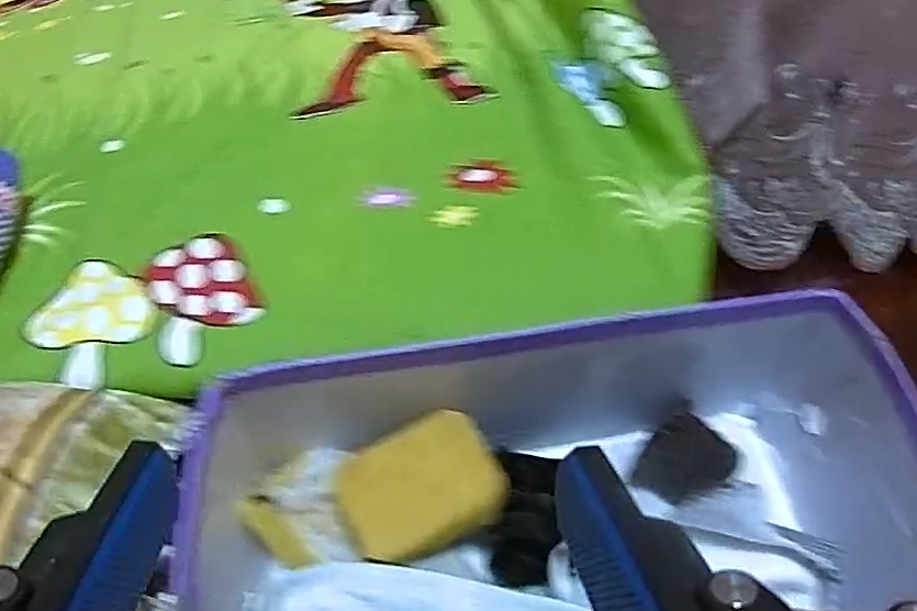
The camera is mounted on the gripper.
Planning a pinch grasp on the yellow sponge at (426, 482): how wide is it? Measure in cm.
~6.9 cm.
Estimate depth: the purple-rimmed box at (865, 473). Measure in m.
~0.259 m.
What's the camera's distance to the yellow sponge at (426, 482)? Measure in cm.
~27.9 cm.
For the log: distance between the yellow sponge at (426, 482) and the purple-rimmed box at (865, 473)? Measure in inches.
~8.8 in.
